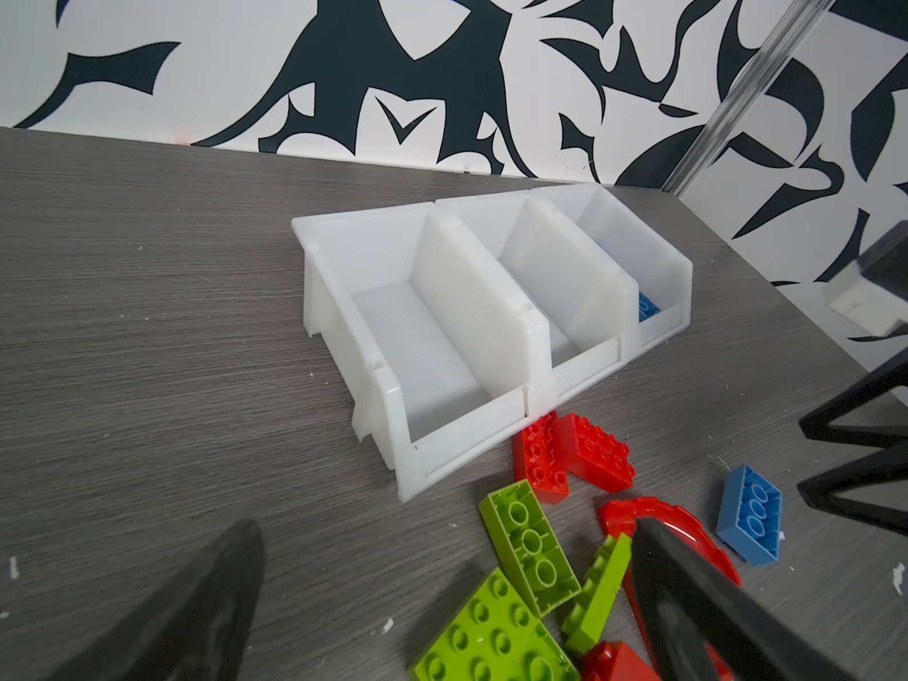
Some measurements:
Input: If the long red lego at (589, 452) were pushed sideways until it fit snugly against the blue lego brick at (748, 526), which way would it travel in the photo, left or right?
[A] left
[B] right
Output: B
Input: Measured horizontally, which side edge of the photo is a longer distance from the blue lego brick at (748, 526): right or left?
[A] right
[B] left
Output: B
